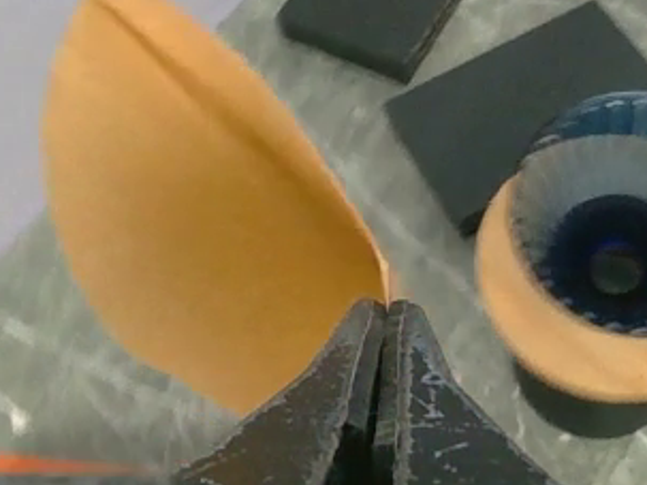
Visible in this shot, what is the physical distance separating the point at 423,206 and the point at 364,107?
8.6 centimetres

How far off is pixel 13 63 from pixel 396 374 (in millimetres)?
497

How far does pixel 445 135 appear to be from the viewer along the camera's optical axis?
22.13 inches

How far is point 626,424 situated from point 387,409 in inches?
16.28

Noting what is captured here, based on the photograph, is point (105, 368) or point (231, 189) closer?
point (231, 189)

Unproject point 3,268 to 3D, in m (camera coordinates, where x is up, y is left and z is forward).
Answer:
(-0.015, 0.200, 0.610)

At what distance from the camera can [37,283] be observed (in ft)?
1.97

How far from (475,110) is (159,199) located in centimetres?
40.7

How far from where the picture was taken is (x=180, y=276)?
0.19 m

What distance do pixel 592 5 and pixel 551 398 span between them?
0.27 m

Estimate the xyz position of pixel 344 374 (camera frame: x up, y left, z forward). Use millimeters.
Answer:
(-15, -3, 107)

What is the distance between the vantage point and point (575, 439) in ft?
1.61

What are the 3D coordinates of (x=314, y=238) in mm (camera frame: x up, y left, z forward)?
(1, 1, 180)

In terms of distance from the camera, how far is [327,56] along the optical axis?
0.64 metres

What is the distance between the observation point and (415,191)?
57.8cm

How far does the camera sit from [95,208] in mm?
191

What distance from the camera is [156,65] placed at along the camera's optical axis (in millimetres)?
183

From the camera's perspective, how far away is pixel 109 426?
1.796 ft

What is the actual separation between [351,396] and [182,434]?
1.483 feet
